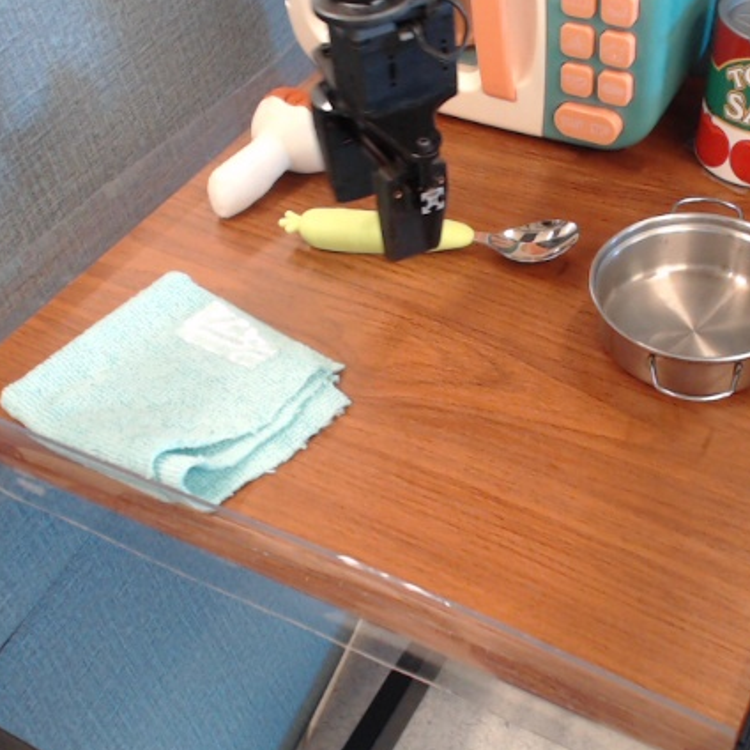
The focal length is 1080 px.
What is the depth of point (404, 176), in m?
0.439
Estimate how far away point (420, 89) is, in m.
0.450
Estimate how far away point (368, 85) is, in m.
0.435
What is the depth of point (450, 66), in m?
0.451
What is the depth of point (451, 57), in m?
0.449
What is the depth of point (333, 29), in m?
0.433
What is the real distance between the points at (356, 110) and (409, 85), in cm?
2.4
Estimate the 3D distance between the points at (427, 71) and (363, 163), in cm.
7.6
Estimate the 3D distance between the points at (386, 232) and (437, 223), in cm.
2.3
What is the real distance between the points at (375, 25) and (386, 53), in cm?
1.3
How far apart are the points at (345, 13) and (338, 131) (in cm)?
8.5
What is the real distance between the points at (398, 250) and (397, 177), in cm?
3.9
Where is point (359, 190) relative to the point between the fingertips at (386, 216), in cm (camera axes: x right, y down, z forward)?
-1.5, -1.5, 1.6
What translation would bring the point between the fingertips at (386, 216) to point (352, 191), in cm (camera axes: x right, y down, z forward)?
-1.8, -1.4, 1.5
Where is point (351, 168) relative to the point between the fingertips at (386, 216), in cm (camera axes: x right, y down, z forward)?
-1.7, -2.3, 0.6
